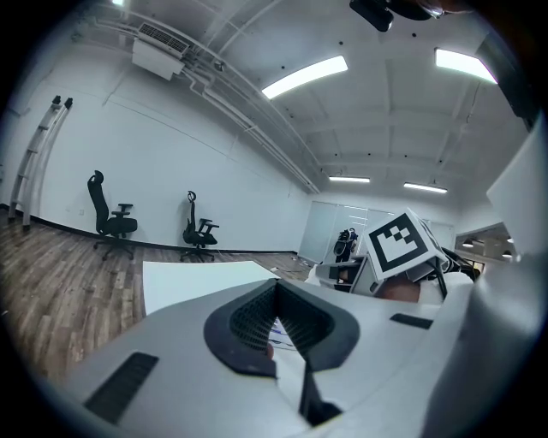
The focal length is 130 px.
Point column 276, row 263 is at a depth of 3.21 meters.
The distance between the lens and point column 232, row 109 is 1.81 meters.
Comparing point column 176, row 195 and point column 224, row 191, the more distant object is point column 224, row 191.
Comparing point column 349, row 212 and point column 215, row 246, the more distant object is point column 349, row 212.
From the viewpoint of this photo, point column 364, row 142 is 2.76 meters away.
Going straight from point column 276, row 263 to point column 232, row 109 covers 3.47 meters.
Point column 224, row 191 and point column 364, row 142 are 3.75 meters apart.
